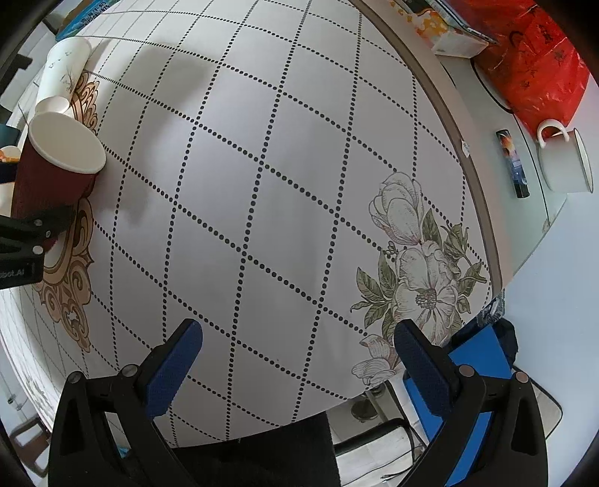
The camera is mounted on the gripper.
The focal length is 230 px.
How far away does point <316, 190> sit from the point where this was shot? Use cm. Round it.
~16 centimetres
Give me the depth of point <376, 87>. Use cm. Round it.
~15 centimetres
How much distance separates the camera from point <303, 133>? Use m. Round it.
~0.15 metres
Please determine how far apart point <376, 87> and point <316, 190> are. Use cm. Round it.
~11 centimetres
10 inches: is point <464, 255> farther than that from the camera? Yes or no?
No
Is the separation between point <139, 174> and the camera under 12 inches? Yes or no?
Yes
